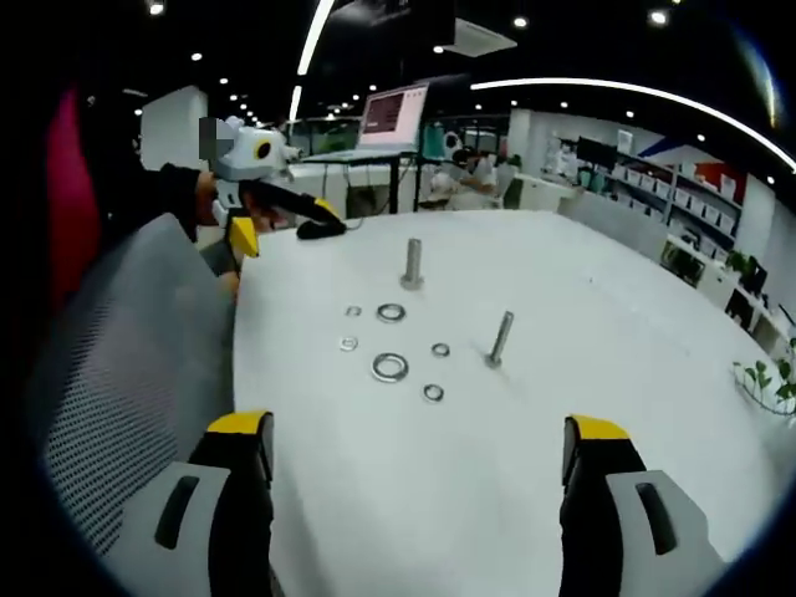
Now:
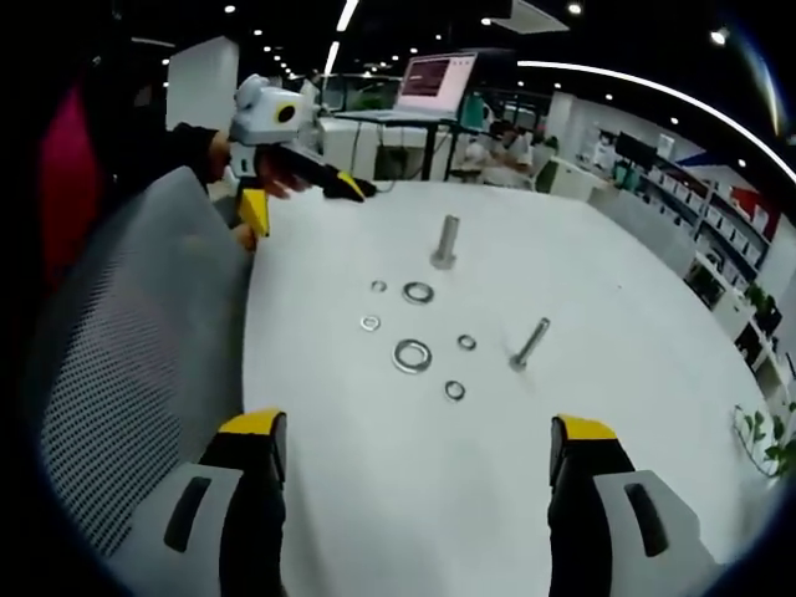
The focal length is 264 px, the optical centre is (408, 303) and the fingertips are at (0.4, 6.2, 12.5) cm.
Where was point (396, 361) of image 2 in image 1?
[375, 373]
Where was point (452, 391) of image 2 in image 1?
[430, 393]
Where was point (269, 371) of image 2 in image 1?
[258, 392]
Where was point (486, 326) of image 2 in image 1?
[458, 333]
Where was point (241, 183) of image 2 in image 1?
[230, 213]
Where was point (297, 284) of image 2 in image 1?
[279, 315]
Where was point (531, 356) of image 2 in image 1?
[503, 351]
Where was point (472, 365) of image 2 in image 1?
[447, 368]
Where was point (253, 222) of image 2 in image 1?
[243, 246]
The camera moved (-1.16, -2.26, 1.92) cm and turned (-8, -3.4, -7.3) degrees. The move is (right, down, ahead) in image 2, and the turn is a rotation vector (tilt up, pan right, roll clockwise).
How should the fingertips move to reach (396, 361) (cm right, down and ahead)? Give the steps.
Same point in image 1: (375, 373)
Lens distortion: small
Corrected for the turn = (375, 373) rotated by (8, 3.4, 7.3) degrees = (385, 331)
Shift in y = 331 - 361 = -30 px
Pixels from centre = 331 - 303 = 28 px
Depth = (focal length * move down - pixels from centre * move ahead) / shift = (264 * (-2.26) - 28 * 1.92) / (-30) = (-596.64 - 53.76) / (-30) = -650.4 / (-30) = 21.7 cm
Right of the camera = (x - centre x) * depth / focal length = (396 - 408) * 21.7 / 264 = -1.0 cm
Down from the camera = (y - centre y) * depth / focal length = (361 - 303) * 21.7 / 264 = 4.8 cm
From the fingertips = (right, down, depth) - fingertips = (-1.0, 4.8, 21.7) - (0.4, 6.2, 12.5) = (-1.4, -1.4, 9.2) cm
If I closed now, would that point be between the fingertips? no
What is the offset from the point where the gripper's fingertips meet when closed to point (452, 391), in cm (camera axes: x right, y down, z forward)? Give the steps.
Same point in image 1: (430, 393)
Lens distortion: small
Corrected for the turn = (430, 393) rotated by (8, 3.4, 7.3) degrees = (436, 357)
Shift in y = 357 - 391 = -34 px
Pixels from centre = 357 - 303 = 54 px
Depth = (focal length * move down - pixels from centre * move ahead) / shift = (264 * (-2.26) - 54 * 1.92) / (-34) = (-596.64 - 103.68) / (-34) = -700.32 / (-34) = 20.6 cm
Right of the camera: about 3.6 cm
Down from the camera: about 7.1 cm
From the fingertips = (right, down, depth) - fingertips = (3.6, 7.1, 20.6) - (0.4, 6.2, 12.5) = (3.2, 0.9, 8.1) cm
If I closed now, would that point be between the fingertips? no
